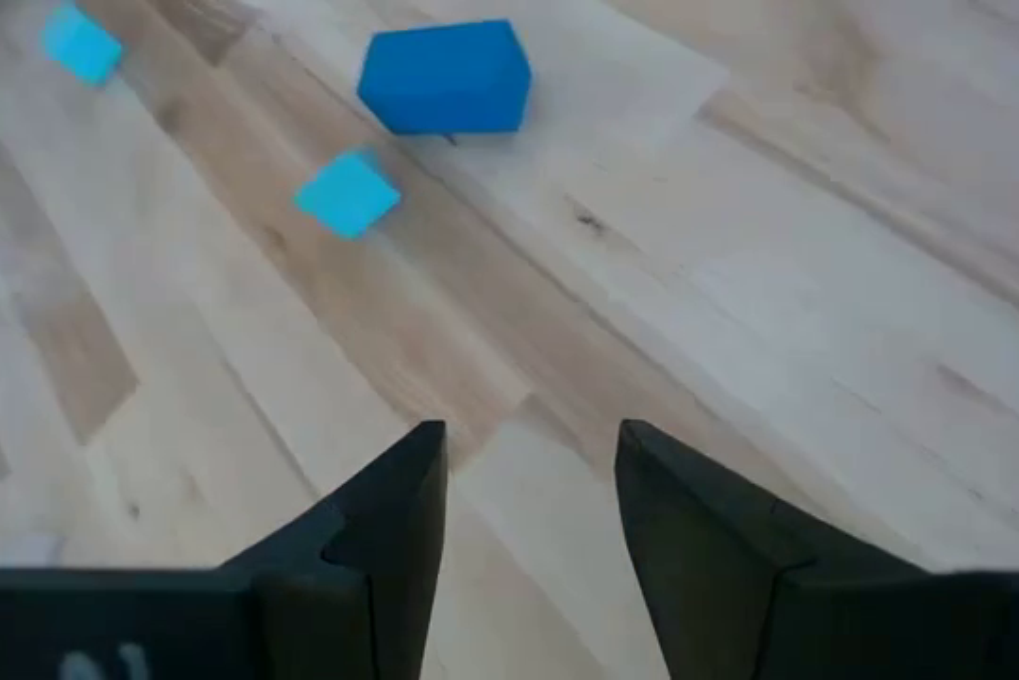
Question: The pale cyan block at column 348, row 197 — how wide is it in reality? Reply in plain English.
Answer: Side to side, the width of the pale cyan block at column 348, row 197 is about 0.032 metres.

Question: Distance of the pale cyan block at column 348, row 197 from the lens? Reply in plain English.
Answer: Measured from the camera, the pale cyan block at column 348, row 197 is 0.246 metres away.

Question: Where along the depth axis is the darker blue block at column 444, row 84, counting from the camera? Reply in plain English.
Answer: The depth of the darker blue block at column 444, row 84 is 0.232 metres.

